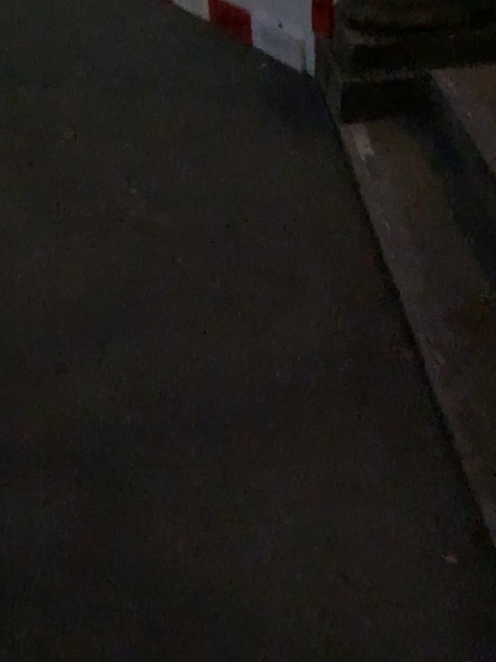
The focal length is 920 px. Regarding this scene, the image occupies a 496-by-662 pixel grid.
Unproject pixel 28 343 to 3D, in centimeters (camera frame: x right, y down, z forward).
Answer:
(-60, 3, 251)

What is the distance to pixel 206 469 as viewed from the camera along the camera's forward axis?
6.72ft

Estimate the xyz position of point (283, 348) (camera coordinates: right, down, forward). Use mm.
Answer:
(94, 45, 2400)

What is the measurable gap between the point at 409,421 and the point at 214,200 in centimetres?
131

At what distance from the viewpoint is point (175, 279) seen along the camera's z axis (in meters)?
2.73

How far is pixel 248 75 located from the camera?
417 cm

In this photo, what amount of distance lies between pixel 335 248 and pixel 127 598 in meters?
1.40

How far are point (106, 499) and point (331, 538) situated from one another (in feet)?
1.65

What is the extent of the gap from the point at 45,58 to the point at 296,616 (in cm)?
364

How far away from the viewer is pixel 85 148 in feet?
11.8

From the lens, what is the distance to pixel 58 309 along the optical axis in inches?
104

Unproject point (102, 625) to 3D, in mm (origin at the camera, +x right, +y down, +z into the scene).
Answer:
(-275, 554, 1705)

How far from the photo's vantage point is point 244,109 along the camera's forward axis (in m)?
3.81

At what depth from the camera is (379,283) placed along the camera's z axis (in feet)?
8.57

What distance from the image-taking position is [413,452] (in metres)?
2.03

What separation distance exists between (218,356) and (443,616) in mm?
964

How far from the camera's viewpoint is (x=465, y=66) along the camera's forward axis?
134 inches
